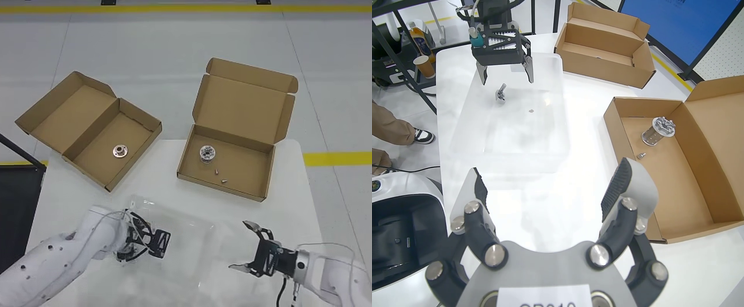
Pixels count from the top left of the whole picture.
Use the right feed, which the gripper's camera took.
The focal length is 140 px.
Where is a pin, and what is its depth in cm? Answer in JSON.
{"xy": [500, 94], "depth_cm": 38.4}
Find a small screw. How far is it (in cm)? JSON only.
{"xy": [641, 155], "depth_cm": 33.6}
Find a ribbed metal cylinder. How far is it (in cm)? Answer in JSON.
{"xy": [658, 131], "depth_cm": 31.7}
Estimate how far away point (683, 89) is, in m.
1.390
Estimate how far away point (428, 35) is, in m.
1.163
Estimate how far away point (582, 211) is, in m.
0.281
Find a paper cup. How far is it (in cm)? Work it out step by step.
Location: (426, 66)
Edge pixels: (418, 56), (433, 77)
Apparent size = sqrt((433 - 418)^2 + (77 - 56)^2) = 26 px
Real size ≈ 13.2 cm
Depth = focal length * real size / apparent size = 140 * 13.2 / 26 = 71.1 cm
